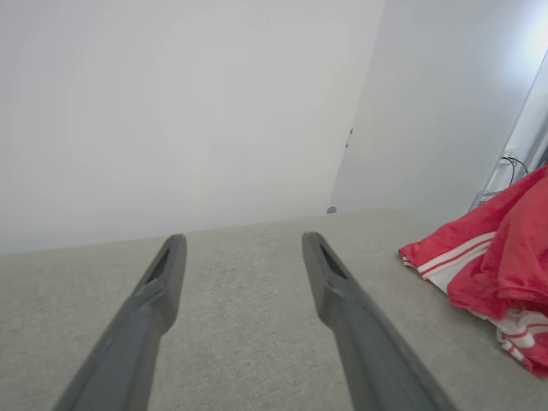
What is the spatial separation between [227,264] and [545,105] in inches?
92.51

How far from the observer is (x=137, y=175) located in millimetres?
476

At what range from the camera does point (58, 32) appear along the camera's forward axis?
350mm

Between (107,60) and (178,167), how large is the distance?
0.193m

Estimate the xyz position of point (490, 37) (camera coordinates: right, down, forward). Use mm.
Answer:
(656, -513, 926)

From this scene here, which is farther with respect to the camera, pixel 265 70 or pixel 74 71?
pixel 265 70

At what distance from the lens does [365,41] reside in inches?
25.53

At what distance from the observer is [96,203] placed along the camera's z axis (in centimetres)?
45.3

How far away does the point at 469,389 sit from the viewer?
0.782 feet

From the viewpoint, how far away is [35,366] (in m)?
0.178

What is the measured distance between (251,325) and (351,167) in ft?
2.115

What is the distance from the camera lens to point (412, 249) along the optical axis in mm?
400

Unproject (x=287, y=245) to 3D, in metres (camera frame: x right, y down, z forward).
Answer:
(0.018, 0.055, 0.399)

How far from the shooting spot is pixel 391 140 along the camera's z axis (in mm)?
860

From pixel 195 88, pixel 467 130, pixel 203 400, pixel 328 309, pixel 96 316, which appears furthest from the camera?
pixel 467 130

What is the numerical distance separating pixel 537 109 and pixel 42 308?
7.973 feet

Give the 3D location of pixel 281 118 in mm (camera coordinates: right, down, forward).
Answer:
(15, -178, 604)

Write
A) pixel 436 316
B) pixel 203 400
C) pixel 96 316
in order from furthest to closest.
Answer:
pixel 436 316, pixel 96 316, pixel 203 400

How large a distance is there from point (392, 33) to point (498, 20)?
0.482 m

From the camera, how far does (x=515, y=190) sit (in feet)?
1.210

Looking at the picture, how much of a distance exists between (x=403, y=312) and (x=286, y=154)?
42.3cm

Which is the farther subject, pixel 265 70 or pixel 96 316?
pixel 265 70
